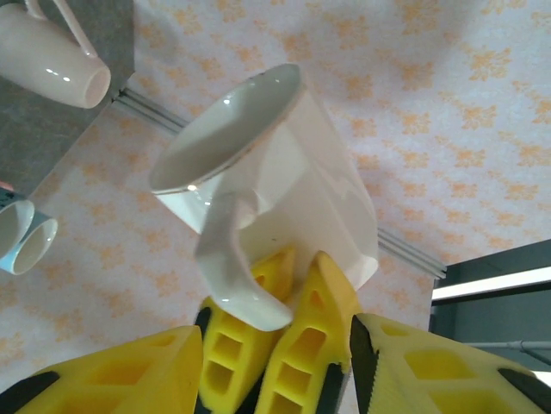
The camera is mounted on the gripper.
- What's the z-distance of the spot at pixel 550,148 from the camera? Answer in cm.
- The depth is 53.7 centimeters.
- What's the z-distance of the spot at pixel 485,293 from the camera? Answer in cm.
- The depth is 204.4 centimeters.
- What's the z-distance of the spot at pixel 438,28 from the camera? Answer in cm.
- The depth is 45.3 centimeters.
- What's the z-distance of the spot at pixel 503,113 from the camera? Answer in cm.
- The depth is 51.8 centimeters.
